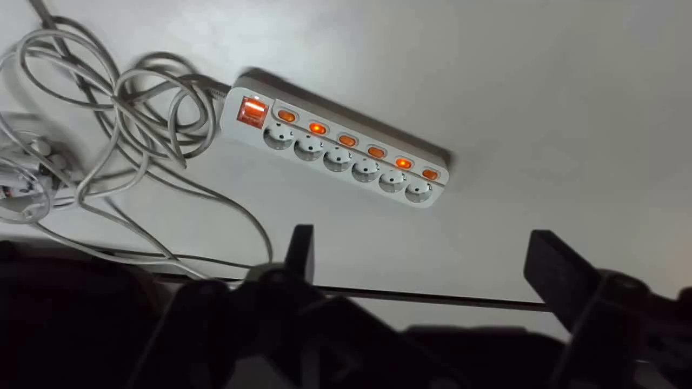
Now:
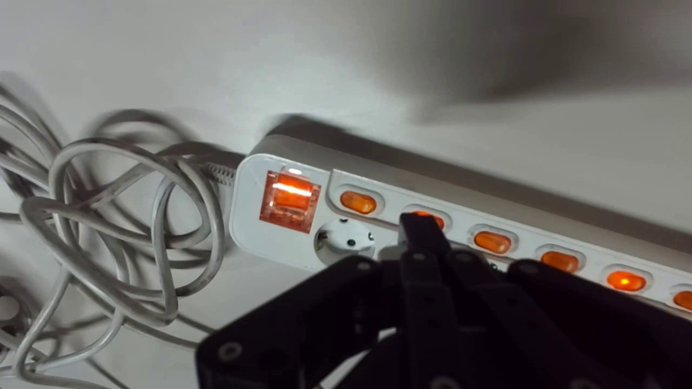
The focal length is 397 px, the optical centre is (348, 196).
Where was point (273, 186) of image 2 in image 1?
[245, 103]
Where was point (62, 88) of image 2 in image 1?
[123, 34]
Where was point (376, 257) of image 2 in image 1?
[293, 145]
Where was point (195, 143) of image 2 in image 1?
[199, 75]
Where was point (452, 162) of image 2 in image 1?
[334, 101]
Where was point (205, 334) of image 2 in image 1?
[190, 186]
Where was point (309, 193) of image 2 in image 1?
[263, 109]
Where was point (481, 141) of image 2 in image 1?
[348, 92]
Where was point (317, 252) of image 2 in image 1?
[264, 139]
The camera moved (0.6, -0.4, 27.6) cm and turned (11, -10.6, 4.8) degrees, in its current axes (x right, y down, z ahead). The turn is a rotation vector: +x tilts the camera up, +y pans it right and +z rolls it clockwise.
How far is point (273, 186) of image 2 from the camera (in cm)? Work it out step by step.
In image 1: (245, 103)
Lens distortion: small
Without the rotation = (245, 103) rotated by (-11, 10.6, -4.8) degrees = (318, 188)
Parallax in x = 318 − 273 = 45 px
Pixels from centre = 318 − 348 = -30 px
Depth = (focal length × move right − pixels from centre × move ahead) ÷ parallax = (397 × 0.6 − (-30) × 27.6) ÷ 45 = (238.2 − (-828)) ÷ 45 = 1066.2 ÷ 45 = 23.7 cm
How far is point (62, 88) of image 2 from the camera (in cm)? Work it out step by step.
In image 1: (123, 34)
Lens distortion: small
Without the rotation = (123, 34) rotated by (-11, 10.6, -4.8) degrees = (212, 140)
Parallax in x = 212 − 62 = 150 px
Pixels from centre = 212 − 348 = -136 px
Depth = (focal length × move right − pixels from centre × move ahead) ÷ parallax = (397 × 0.6 − (-136) × 27.6) ÷ 150 = (238.2 − (-3753.6)) ÷ 150 = 3991.8 ÷ 150 = 26.6 cm
